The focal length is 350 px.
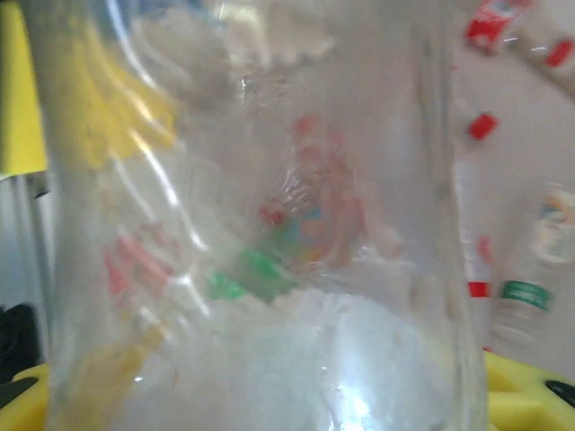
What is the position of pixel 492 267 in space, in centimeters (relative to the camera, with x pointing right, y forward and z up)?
(20.4, 34.5, -5.1)

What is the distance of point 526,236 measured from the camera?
339 millimetres

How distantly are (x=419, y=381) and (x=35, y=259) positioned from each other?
52.8cm

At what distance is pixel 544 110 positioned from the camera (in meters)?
0.457

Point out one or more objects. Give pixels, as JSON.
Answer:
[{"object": "clear bottle", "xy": [269, 224]}]

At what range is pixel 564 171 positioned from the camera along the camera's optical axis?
417 millimetres

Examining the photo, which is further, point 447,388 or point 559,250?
point 559,250

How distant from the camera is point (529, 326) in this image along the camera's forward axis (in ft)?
1.026

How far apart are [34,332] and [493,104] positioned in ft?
2.126

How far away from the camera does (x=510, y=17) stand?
45.6 centimetres

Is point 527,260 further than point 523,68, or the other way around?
point 523,68

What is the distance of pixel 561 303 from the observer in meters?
0.355

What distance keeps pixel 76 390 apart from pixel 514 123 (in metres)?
0.537

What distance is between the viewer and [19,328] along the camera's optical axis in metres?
0.415

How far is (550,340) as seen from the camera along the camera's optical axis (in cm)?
34.1

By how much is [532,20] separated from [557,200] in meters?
0.293

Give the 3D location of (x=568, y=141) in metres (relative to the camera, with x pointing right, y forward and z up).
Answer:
(0.350, 0.433, 0.092)

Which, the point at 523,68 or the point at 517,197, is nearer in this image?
the point at 517,197
